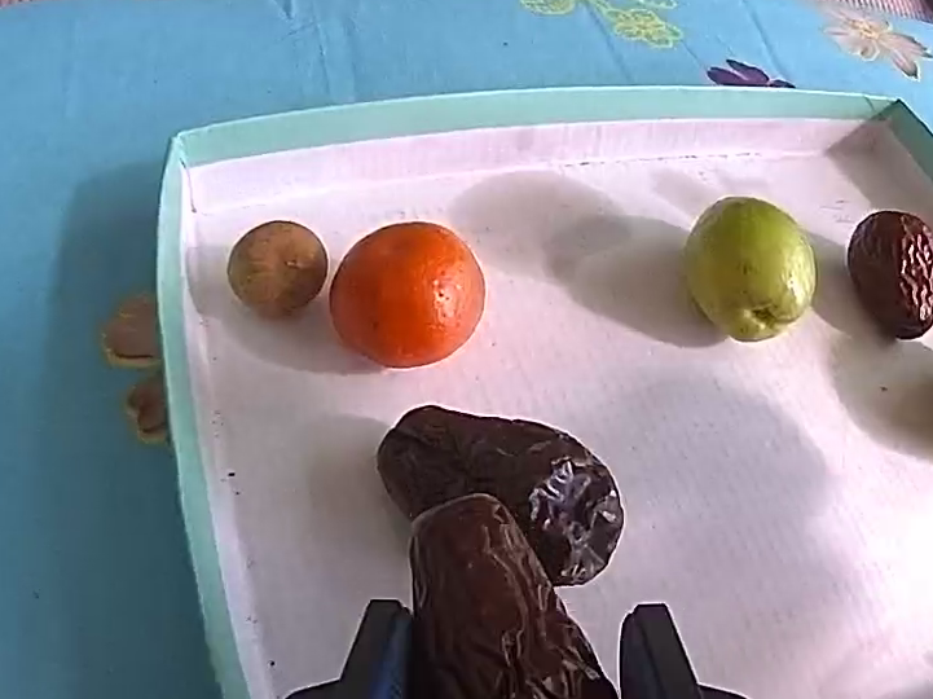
Is the measured width of the small orange at (412, 288) above 80 millimetres?
A. Yes
B. No
B. No
In the picture, is the small orange at (412, 288) further left or further right than the small brown fruit at (893, 258)?
A. left
B. right
A. left
